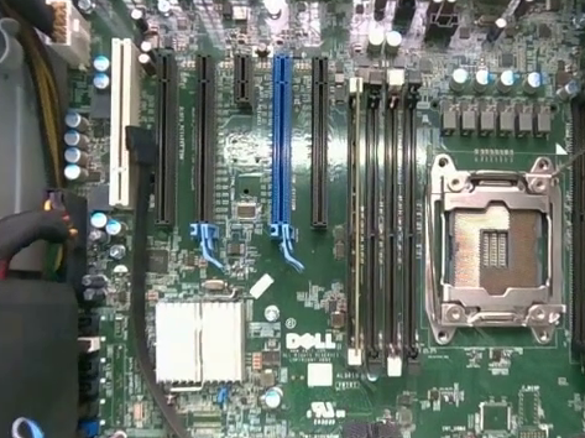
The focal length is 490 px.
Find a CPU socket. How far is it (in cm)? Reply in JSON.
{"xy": [492, 246], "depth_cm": 26.7}
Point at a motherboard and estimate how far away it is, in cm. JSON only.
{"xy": [380, 245], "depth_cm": 26.4}
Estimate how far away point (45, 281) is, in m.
0.213
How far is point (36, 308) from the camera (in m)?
0.203
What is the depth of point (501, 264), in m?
0.266
